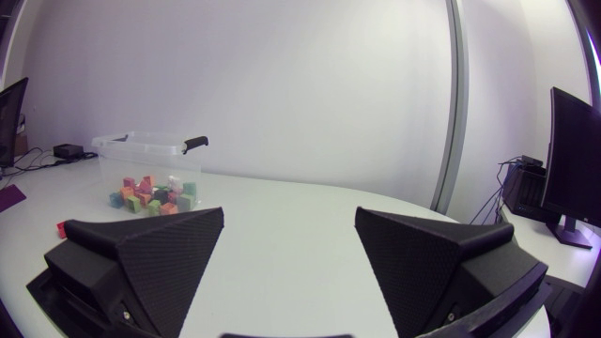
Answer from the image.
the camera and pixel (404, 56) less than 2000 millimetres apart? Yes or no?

Yes

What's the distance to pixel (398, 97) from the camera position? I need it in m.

About 0.754 metres from the camera.

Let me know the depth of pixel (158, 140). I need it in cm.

It's roughly 51.7 centimetres from the lens.

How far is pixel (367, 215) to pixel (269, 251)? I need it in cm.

That's roughly 33.2 centimetres.

